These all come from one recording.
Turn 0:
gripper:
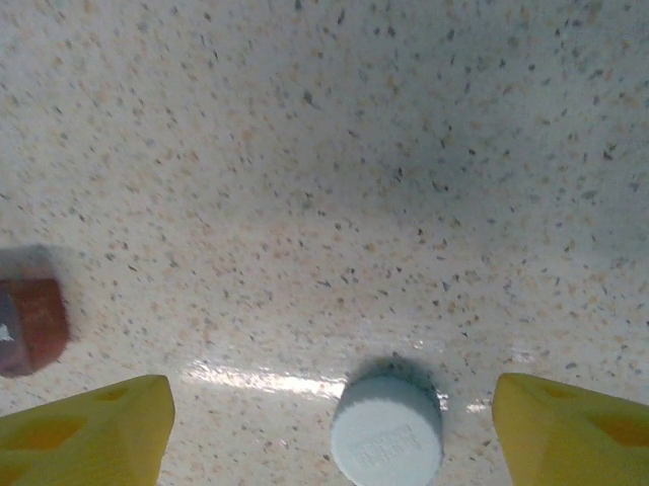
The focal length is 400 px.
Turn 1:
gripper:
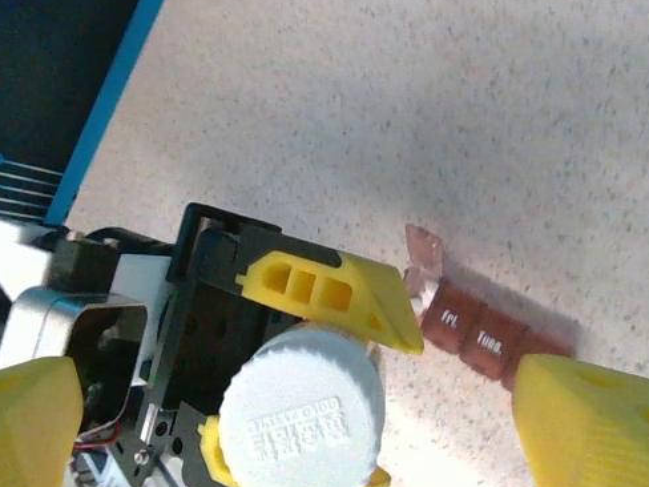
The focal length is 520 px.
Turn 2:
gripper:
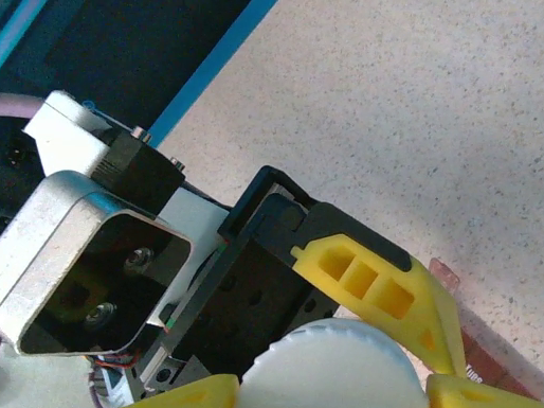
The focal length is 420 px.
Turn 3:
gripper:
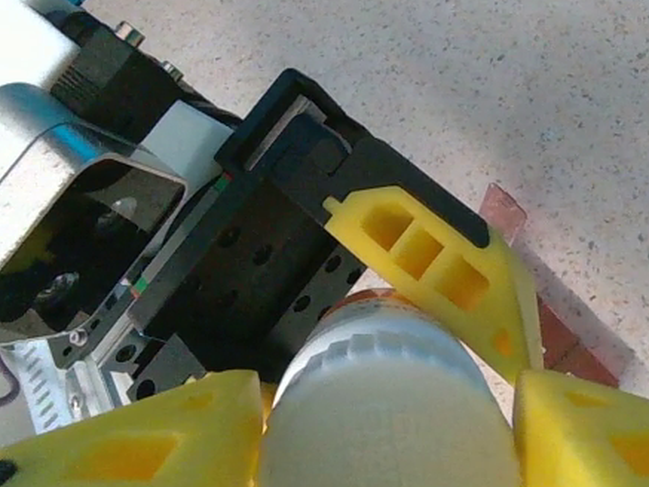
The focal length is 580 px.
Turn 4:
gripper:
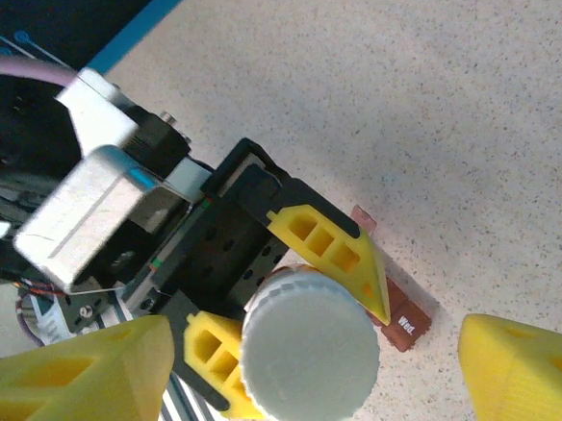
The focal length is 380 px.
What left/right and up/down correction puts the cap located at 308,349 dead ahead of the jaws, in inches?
left: 0.1, down: 0.6
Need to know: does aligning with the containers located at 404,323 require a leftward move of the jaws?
no
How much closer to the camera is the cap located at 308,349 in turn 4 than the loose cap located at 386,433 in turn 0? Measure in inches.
1.5
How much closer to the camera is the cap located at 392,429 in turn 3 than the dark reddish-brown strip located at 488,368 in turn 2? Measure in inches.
8.1
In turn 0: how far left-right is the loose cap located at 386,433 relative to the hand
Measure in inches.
right: 0.8
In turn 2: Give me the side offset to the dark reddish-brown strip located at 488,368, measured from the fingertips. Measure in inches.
right: 4.4
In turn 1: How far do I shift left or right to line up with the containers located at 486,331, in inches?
right: 4.7
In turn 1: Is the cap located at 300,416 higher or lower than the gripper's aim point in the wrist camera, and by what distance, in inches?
down: 1.4
